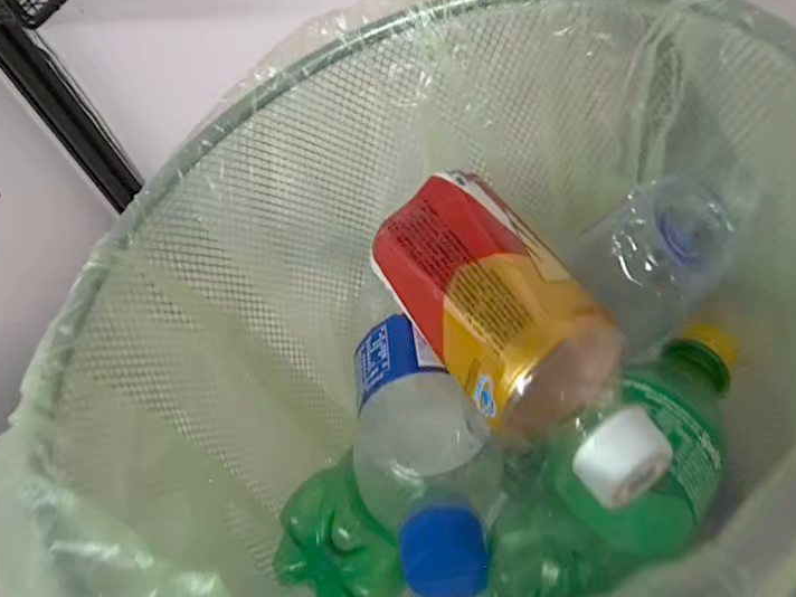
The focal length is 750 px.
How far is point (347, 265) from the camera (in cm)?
35.7
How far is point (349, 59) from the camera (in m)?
0.318
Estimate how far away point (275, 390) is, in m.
0.348
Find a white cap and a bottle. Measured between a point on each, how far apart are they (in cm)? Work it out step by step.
White cap: at (623, 456), depth ≈ 24.8 cm
Bottle: at (652, 252), depth ≈ 27.8 cm
Offset across the image ≈ 6.8 cm
Depth offset = 27.8 − 24.8 = 3.0 cm
Straight-line distance = √(offset across the image² + depth offset²) = √(6.8² + 3.0²) = 7.4 cm
